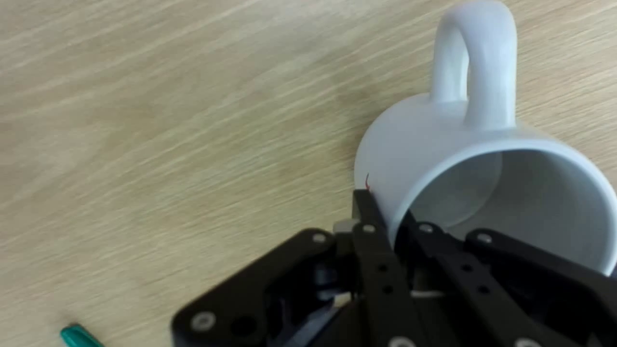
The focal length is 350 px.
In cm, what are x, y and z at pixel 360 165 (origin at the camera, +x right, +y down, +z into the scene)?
(2.9, -0.5, 20.4)

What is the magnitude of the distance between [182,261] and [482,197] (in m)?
0.216

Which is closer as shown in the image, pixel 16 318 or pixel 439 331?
pixel 439 331

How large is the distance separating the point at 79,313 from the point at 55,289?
27mm

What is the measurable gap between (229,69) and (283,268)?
15.9cm

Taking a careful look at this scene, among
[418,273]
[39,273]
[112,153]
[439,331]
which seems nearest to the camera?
[439,331]

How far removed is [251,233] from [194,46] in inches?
5.17

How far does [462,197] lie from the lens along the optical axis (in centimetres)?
22.8

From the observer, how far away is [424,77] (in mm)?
218

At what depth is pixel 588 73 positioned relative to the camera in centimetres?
21.1

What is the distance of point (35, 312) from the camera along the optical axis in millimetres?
287

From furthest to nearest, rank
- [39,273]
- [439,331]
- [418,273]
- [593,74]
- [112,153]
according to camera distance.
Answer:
[39,273]
[112,153]
[593,74]
[418,273]
[439,331]

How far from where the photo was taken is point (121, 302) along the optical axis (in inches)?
11.04

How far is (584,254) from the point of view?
148mm

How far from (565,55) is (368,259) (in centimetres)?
19.6

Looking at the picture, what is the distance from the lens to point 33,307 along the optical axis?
286 mm

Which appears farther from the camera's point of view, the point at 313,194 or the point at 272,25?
the point at 313,194

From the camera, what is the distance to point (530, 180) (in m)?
0.185

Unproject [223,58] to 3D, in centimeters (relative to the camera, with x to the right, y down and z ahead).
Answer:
(-5.5, -7.3, 22.2)

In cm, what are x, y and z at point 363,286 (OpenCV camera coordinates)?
(1.3, 2.9, 9.1)

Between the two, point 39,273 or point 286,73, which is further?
point 39,273

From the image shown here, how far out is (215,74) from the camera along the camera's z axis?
22.6 centimetres

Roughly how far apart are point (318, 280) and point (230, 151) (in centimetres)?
14.2
